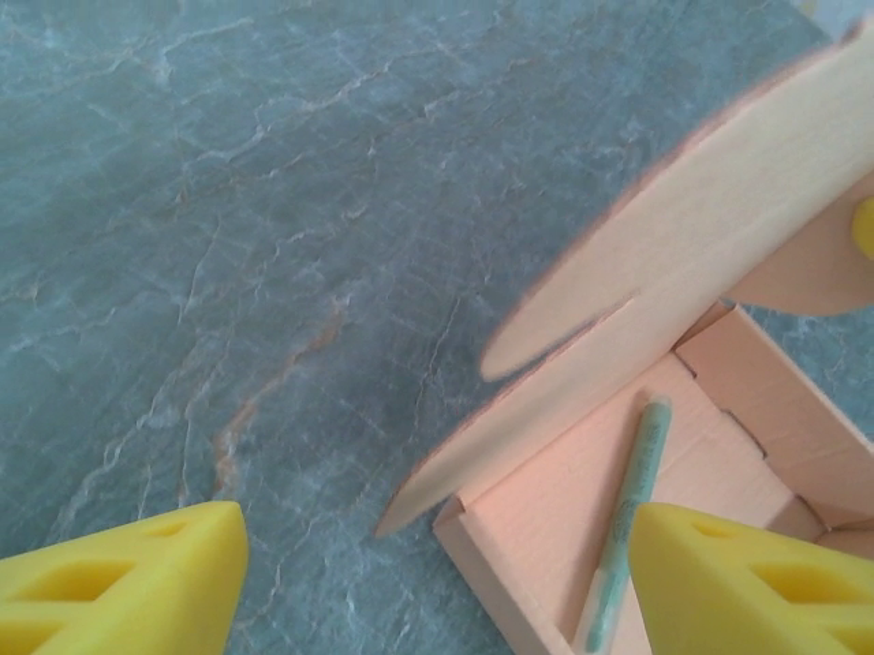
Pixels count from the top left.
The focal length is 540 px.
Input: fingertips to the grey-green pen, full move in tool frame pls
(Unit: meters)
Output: 0.061 m to the right, 0.098 m down and 0.062 m forward to reach the grey-green pen.
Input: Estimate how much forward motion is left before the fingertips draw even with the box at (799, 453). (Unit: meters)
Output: Looks like 0.114 m.
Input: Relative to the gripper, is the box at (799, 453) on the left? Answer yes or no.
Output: no
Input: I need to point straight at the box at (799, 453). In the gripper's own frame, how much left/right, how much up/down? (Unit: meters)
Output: The alignment correction needed for the box at (799, 453) in the end effector's frame is 0.154 m to the right and 0.074 m down.
